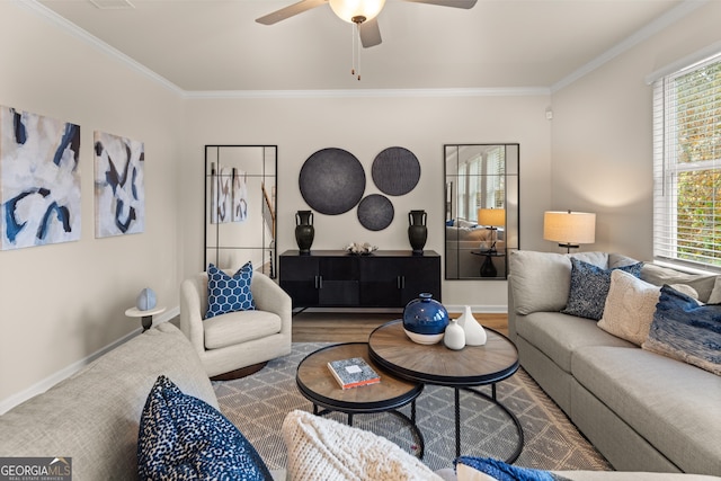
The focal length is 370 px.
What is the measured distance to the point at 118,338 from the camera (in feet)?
11.2

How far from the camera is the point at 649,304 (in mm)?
2104

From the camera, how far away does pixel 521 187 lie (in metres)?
4.44

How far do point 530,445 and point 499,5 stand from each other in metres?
2.82

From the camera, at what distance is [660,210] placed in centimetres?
290

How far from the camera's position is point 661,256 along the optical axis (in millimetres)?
2893

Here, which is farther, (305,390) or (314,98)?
(314,98)

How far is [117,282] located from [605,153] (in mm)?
4731

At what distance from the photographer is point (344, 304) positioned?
4.11 meters

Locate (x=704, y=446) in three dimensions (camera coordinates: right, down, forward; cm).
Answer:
(122, 73, 130)

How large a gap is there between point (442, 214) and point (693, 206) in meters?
2.31

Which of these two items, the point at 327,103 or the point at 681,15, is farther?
the point at 327,103

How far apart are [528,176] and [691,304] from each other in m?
2.83

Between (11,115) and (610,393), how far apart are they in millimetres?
3802

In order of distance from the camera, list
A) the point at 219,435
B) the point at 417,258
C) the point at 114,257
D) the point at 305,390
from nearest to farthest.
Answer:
the point at 219,435
the point at 305,390
the point at 114,257
the point at 417,258

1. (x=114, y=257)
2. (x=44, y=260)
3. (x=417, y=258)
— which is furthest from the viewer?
(x=417, y=258)

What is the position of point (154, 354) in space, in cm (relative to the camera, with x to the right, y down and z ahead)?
(-57, 31, 101)

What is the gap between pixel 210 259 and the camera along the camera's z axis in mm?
4578

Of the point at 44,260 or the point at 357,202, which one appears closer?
the point at 44,260

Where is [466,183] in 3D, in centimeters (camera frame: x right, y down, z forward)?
(129, -69, 444)

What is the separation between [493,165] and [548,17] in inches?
72.4

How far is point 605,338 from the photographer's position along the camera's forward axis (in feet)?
7.33

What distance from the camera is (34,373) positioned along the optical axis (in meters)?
2.56
